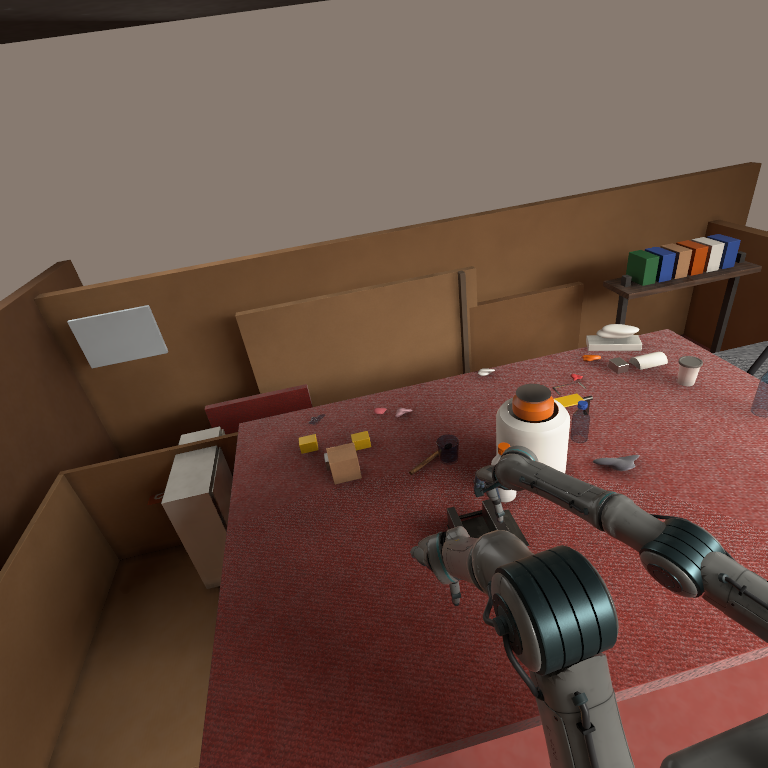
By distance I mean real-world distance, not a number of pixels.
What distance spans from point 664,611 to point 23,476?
245.8 centimetres

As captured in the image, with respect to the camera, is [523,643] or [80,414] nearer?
[523,643]

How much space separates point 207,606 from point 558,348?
2.356 m

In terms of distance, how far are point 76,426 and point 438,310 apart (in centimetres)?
209.9

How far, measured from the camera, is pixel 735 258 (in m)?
2.428

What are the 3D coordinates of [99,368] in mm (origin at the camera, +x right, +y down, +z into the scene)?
(-1634, -89, 2701)

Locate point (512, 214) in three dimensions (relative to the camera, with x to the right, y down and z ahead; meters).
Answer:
(0.746, -0.984, 2.730)

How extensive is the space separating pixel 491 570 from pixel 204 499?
1.582 meters

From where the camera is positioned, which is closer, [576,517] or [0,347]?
[576,517]

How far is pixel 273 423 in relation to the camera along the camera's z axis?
181.8 cm

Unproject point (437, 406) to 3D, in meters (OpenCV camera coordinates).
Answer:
(0.201, 0.085, 1.769)

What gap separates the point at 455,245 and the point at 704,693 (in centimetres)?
227.6

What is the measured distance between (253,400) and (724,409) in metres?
2.056

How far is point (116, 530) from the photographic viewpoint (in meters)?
2.196

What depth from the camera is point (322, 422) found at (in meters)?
1.780

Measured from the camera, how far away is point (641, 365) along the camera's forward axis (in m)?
1.793

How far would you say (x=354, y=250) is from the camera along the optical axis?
2654 mm

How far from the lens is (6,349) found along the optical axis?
2.163 m

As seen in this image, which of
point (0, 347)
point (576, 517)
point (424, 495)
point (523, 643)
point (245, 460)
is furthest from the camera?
point (0, 347)

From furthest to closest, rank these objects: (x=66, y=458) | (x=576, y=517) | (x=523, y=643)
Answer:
(x=66, y=458) > (x=576, y=517) > (x=523, y=643)

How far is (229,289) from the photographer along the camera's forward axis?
2.624 m

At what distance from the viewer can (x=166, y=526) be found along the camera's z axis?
88.27 inches
